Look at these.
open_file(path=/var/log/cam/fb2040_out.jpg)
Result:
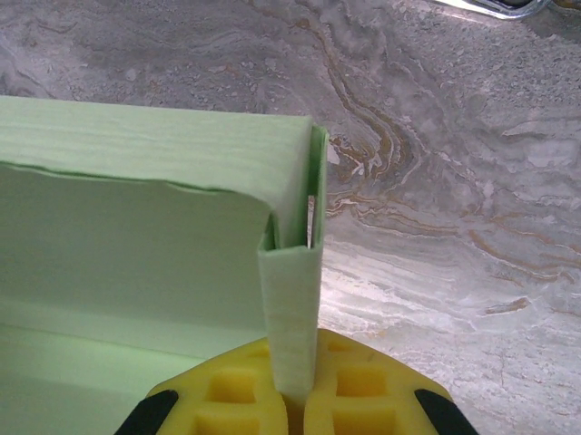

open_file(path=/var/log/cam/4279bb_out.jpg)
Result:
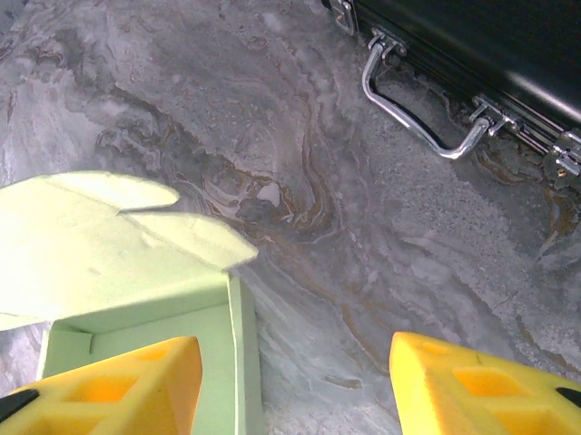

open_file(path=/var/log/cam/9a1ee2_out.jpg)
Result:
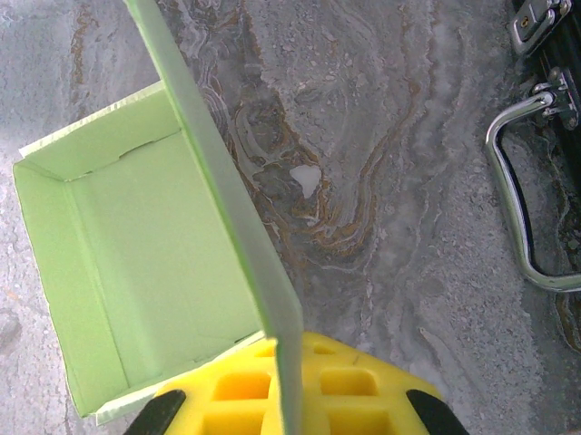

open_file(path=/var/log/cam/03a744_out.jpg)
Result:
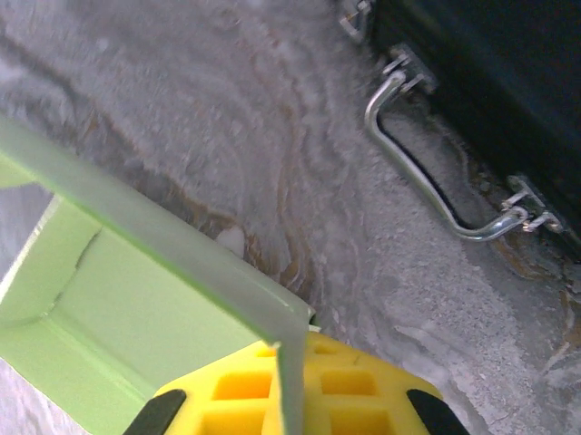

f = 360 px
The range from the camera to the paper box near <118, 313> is 21.8 cm.
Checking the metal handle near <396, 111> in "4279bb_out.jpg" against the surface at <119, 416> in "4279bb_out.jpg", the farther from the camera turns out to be the metal handle near <396, 111> in "4279bb_out.jpg".
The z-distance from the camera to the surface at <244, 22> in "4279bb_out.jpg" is 35.5 cm.
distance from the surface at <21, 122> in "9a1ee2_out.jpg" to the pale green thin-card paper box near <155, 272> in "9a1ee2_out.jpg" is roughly 16.1 cm
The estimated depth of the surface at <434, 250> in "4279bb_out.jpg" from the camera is 23.4 cm.
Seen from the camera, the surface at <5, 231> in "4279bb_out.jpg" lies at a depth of 14.1 cm.
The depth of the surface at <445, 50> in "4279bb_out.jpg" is 21.6 cm.
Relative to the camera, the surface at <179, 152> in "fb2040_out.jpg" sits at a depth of 6.6 cm.
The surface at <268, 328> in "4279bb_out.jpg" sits 25.8 cm from the camera.
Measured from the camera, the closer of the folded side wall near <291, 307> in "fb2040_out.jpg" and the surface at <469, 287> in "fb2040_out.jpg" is the folded side wall near <291, 307> in "fb2040_out.jpg".
